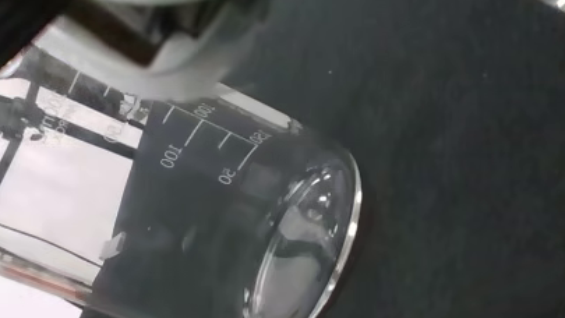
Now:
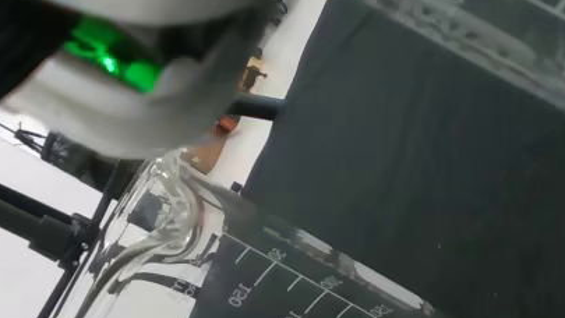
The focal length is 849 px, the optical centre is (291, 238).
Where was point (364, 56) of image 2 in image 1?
out of view
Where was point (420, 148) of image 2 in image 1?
out of view
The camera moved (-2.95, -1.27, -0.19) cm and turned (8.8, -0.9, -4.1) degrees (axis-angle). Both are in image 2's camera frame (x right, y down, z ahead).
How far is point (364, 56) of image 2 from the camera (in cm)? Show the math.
Match in image 1: out of view, so can't triangulate
Depth by eye ≈ 49.5 cm
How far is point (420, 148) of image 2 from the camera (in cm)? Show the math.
Match in image 1: out of view, so can't triangulate
Depth by eye ≈ 34.0 cm
